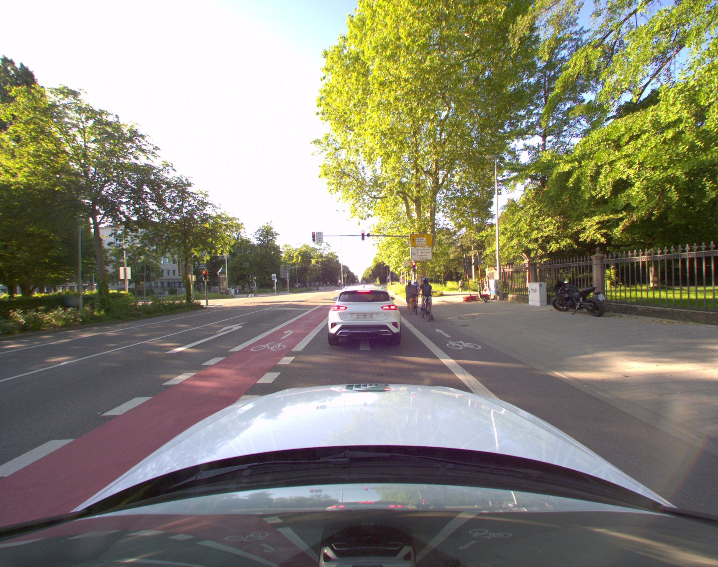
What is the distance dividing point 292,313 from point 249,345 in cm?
732

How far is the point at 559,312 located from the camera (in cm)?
978

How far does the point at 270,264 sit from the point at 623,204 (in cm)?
6520

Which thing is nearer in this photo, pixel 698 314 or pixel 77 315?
pixel 698 314

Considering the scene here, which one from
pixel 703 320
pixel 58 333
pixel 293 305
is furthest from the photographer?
pixel 293 305

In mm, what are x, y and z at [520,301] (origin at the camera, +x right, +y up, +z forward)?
(8171, -989, 14029)

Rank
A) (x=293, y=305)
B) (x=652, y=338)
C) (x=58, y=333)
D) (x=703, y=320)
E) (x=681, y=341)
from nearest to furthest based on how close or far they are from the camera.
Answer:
1. (x=681, y=341)
2. (x=652, y=338)
3. (x=703, y=320)
4. (x=58, y=333)
5. (x=293, y=305)

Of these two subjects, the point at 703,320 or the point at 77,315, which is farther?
the point at 77,315

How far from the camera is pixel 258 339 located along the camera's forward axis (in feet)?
24.9

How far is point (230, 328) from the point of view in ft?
31.3

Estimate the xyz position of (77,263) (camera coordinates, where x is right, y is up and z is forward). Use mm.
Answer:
(-21132, 1349, 19833)

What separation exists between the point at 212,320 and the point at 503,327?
11797 millimetres

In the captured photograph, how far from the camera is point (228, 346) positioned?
6802mm

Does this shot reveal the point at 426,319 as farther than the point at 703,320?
Yes

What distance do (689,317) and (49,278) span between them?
3582 cm

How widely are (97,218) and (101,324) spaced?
5.00m

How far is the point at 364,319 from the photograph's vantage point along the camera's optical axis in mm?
6185

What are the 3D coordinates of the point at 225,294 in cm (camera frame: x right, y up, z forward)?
(-2345, -210, 4558)

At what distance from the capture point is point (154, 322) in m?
12.7

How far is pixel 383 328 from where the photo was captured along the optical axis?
6238 millimetres

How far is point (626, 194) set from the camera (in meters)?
7.56

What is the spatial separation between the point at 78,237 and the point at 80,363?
22.9 m

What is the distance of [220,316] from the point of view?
13.8 meters
